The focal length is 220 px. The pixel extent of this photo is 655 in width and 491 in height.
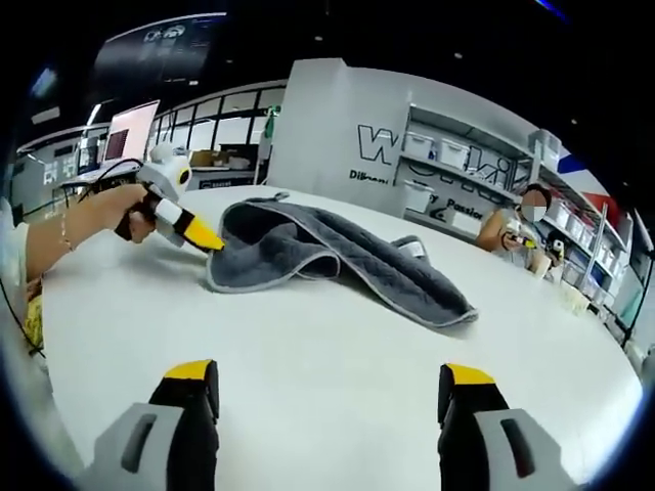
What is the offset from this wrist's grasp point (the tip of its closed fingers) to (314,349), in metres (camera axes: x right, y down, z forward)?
(-0.024, 0.024, 0.057)

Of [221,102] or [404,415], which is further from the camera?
[221,102]

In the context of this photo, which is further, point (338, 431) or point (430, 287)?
point (430, 287)

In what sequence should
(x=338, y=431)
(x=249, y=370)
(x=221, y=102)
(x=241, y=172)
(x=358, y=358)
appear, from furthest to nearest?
(x=221, y=102) > (x=241, y=172) > (x=358, y=358) > (x=249, y=370) > (x=338, y=431)

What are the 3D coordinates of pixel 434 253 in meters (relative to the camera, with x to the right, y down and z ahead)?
(0.294, -0.024, 0.552)

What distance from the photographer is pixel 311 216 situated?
1.187 ft

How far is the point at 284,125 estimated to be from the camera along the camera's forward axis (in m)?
2.506

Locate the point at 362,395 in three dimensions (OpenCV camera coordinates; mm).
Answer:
(27, 106, 145)

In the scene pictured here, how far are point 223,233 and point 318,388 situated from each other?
0.290 m

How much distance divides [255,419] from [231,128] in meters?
4.436

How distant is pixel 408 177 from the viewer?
2250 millimetres

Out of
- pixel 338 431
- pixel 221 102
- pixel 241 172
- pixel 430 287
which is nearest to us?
pixel 338 431

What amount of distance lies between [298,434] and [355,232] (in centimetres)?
29.5

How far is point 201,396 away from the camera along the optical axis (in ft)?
0.205

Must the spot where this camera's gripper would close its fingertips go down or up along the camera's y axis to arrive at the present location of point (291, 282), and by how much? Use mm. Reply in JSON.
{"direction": "up", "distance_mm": 27}

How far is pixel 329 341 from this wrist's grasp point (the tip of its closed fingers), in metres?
0.074

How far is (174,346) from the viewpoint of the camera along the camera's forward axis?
0.142 meters

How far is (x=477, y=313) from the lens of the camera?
0.246m

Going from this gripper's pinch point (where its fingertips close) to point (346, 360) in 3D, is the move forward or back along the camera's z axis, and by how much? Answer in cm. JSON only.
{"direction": "forward", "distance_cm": 5.0}

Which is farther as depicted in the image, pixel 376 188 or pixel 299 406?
pixel 376 188

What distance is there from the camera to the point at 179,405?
0.053 m

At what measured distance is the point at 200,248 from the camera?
0.244 m

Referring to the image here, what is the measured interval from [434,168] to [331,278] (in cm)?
245.1

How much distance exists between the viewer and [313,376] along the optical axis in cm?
15.6

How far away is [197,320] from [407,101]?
115.70 inches

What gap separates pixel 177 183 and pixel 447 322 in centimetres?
41.6

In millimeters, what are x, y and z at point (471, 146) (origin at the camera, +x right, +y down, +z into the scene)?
(1804, -1461, 2007)
